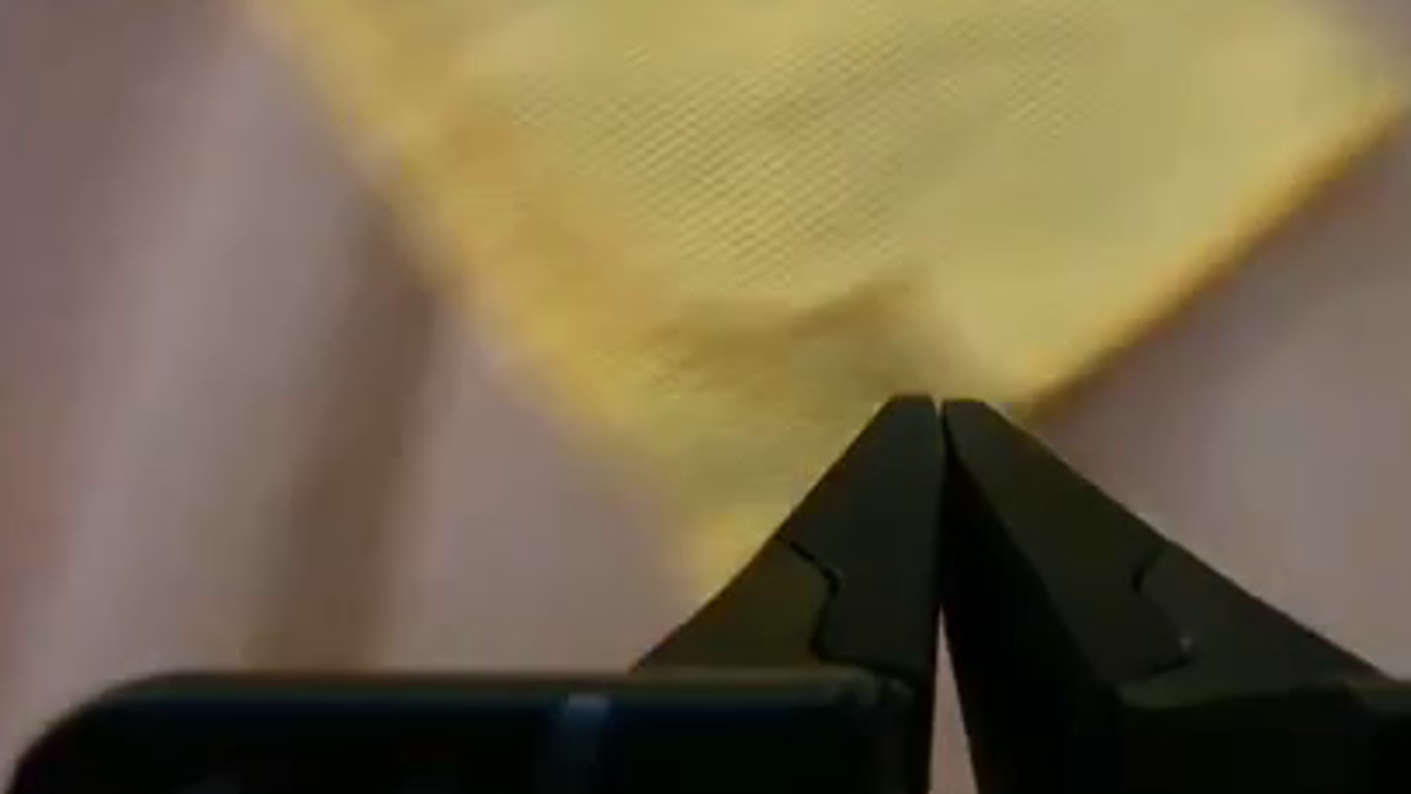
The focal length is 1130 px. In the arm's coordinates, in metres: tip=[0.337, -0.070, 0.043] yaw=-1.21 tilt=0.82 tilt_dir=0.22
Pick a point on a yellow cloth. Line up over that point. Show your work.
Yellow cloth: at (826, 81)
Spot straight below the gripper: (872, 568)
Gap right in the image ≈ -0.007 m
Gap up in the image ≈ 0.080 m
Image right, in the arm's axes = (cos(yaw), sin(yaw)) = (cos(-1.21), sin(-1.21)) = (0.353, -0.936)
Image up, in the arm's axes = (-sin(yaw), cos(yaw)) = (0.936, 0.353)
Move = gap right × image right + gap up × image up = -0.007 × (0.353, -0.936) + 0.080 × (0.936, 0.353) = (0.072, 0.035) m
Target = tip + move = (0.337, -0.070) + (0.072, 0.035) = (0.409, -0.035) m
Distance to move = √(0.072² + 0.035²) = 0.080 m
Already lined up (within 0.02 m)? 0.080 ≥ 0.02, so no
